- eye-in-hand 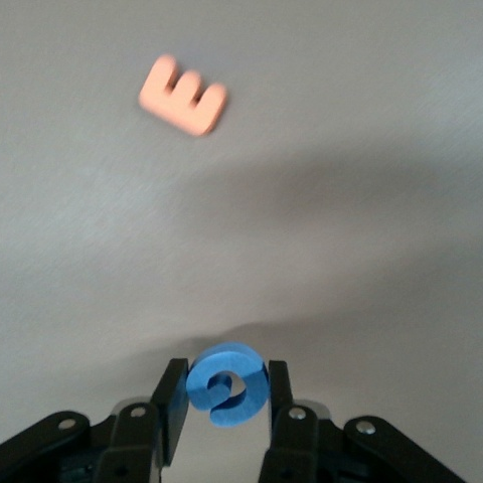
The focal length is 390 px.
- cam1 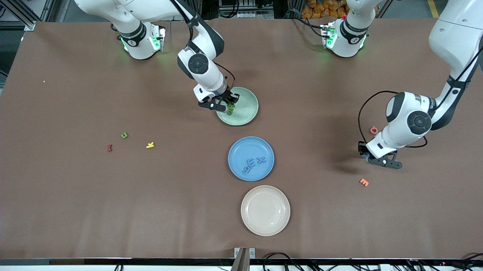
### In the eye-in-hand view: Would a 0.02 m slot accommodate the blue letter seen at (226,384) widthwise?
Nope.

